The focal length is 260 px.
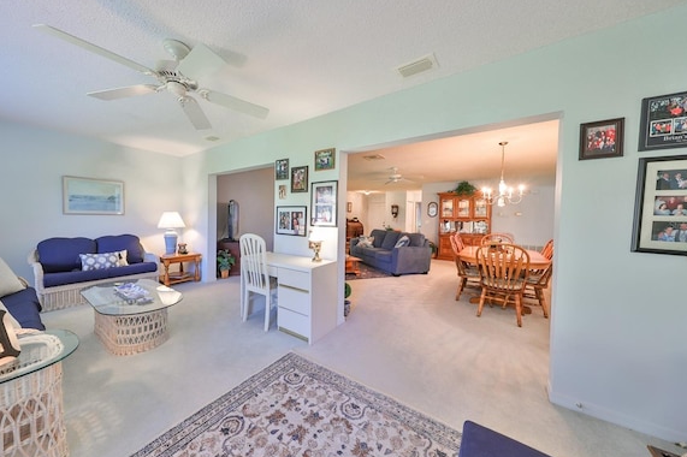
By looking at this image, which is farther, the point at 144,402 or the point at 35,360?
the point at 144,402

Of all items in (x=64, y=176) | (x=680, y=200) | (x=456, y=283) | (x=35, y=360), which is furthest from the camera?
(x=456, y=283)

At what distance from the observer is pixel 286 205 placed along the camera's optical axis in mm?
3362

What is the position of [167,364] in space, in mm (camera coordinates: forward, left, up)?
(2057, 1442, -1108)

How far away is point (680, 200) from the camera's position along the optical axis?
154cm

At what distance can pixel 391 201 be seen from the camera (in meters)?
10.5

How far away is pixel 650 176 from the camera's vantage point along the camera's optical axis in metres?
1.59

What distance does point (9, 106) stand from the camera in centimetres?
256

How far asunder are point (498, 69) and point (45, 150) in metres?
5.41

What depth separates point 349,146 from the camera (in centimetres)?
276

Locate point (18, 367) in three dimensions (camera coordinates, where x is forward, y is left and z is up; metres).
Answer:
(1.12, 1.51, -0.64)

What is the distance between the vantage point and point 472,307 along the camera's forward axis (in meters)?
3.70

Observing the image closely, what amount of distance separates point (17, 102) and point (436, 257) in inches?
332

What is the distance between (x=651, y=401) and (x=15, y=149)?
6516 millimetres

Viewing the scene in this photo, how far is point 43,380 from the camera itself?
45.2 inches

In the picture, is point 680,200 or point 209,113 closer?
point 680,200

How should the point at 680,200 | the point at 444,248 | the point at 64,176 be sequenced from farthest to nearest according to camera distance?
the point at 444,248, the point at 64,176, the point at 680,200

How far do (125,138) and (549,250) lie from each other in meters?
6.27

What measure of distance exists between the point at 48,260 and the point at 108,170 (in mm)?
1519

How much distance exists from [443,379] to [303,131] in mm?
2844

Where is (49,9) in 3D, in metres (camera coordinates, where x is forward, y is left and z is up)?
(1.33, 1.64, 1.23)

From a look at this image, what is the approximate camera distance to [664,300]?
1.60 meters
